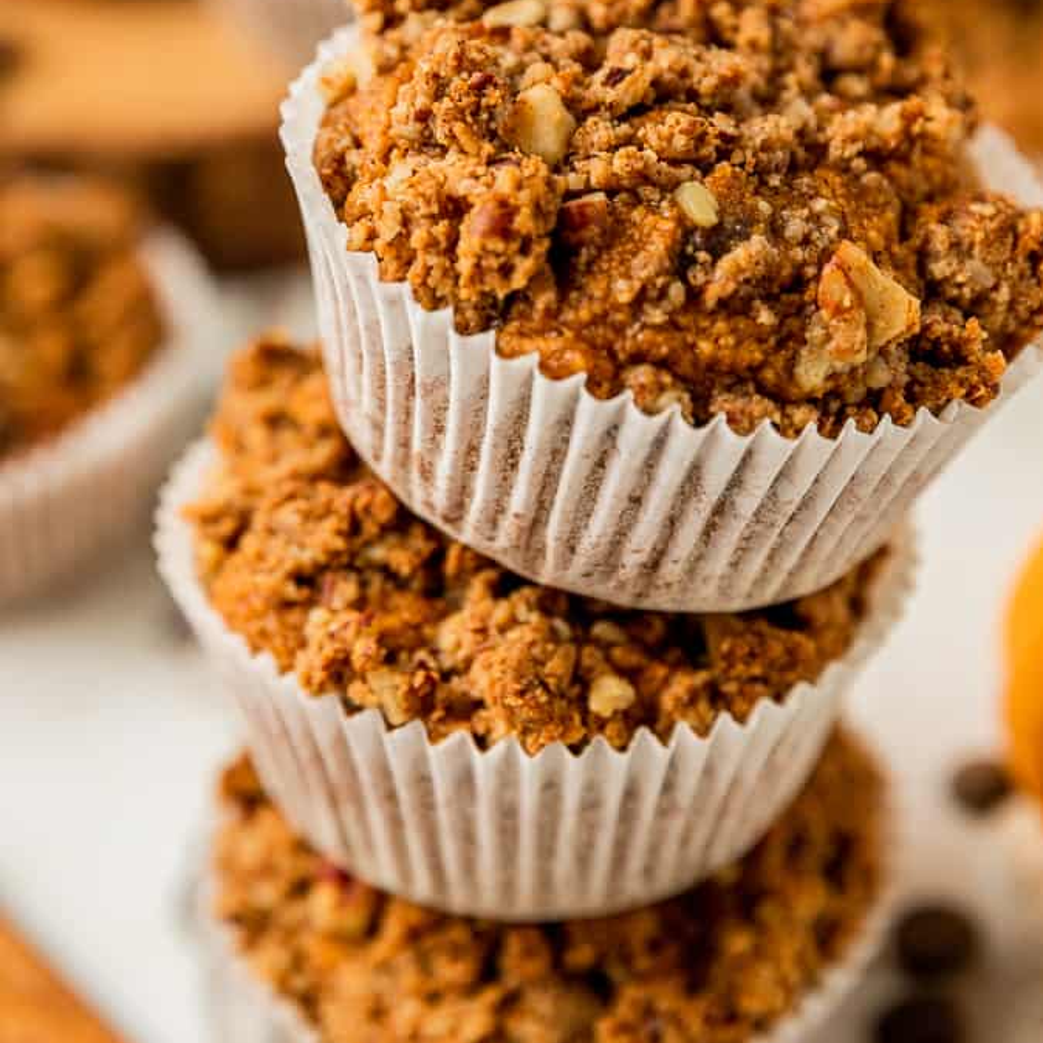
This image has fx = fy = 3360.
* **the muffin near (658, 260) depth estimate:** 0.285 m
